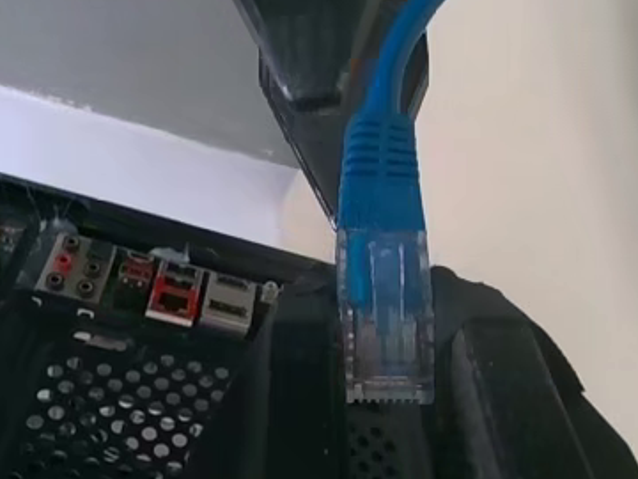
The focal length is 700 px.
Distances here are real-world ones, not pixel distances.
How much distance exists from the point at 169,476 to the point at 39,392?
2.05 inches

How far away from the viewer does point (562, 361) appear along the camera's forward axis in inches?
3.11

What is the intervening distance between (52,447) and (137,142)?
2.546ft

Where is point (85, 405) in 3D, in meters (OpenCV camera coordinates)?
(-0.079, 0.056, 0.237)

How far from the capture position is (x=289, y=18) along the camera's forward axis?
0.09 metres

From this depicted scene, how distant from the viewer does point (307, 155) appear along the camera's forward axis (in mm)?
115

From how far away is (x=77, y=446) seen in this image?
22.7 centimetres

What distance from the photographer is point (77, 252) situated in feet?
0.94

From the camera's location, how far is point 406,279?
8.1 centimetres

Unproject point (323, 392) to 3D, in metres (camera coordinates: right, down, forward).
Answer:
(0.000, 0.015, 0.069)

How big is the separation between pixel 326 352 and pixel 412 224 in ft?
0.06

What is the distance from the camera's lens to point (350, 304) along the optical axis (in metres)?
0.08

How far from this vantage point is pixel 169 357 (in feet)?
0.86

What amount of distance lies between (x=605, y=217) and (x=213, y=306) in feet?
0.51

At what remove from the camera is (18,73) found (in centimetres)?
87.6

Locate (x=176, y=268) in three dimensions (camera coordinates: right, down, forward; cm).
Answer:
(-6.1, 1.3, 29.8)
